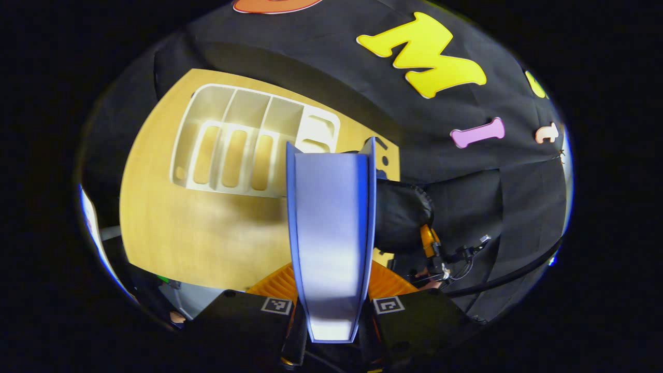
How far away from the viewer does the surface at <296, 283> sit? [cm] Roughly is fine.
8 cm
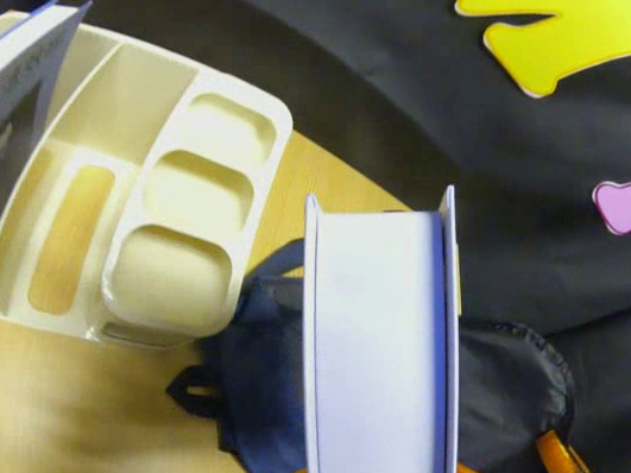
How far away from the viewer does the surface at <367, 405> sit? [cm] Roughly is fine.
9 cm
